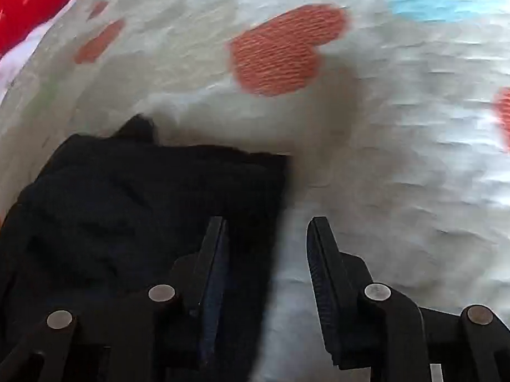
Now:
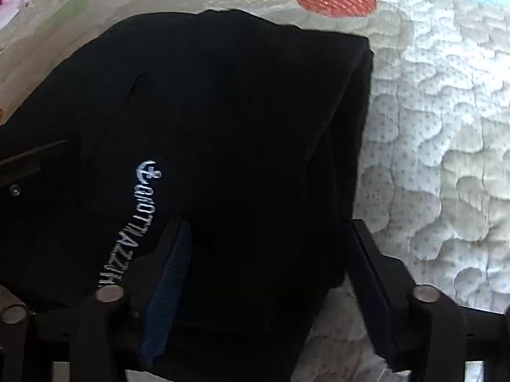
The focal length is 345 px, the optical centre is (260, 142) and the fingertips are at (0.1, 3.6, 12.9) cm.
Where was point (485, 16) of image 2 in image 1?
[460, 44]
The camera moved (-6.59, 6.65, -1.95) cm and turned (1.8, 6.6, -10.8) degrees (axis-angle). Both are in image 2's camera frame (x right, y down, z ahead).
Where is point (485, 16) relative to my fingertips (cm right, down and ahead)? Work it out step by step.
Match in image 1: (460, 44)
Lens distortion: too large to triangulate
Depth by eye ≈ 21.4 cm
Right of the camera ≈ 17.6 cm
Down from the camera ≈ -9.9 cm
From the fingertips = (right, down, depth) − fingertips = (17.6, -9.9, 21.4) − (0.1, 3.6, 12.9) = (17.5, -13.5, 8.5) cm
If I closed now, would that point be between the fingertips? no
